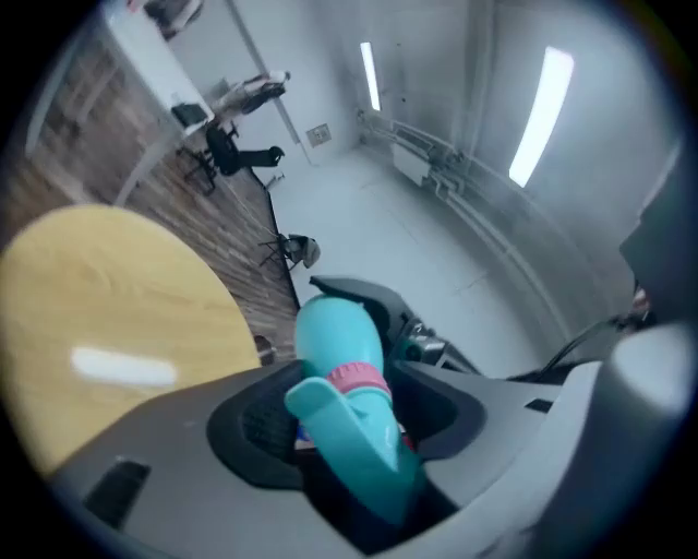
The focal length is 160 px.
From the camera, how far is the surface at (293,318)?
Approx. 2585 millimeters.
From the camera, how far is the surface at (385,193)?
Approx. 3325 millimeters.
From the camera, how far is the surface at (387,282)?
Approx. 2623 millimeters.
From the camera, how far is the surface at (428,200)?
Approx. 2997 millimeters.
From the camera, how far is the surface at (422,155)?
Approx. 2420 millimeters.
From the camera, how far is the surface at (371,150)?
Approx. 4120 millimeters.
